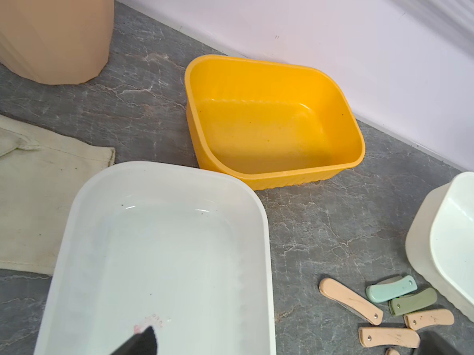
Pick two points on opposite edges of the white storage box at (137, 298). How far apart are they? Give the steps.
True size ~ 16.5 cm
Opposite edges: (49, 291), (272, 311)
Size in pixels = sqrt((272 - 49)**2 + (311 - 291)**2) = 224 px
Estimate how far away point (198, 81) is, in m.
0.336
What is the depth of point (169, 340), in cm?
25.4
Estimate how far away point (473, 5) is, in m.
0.399
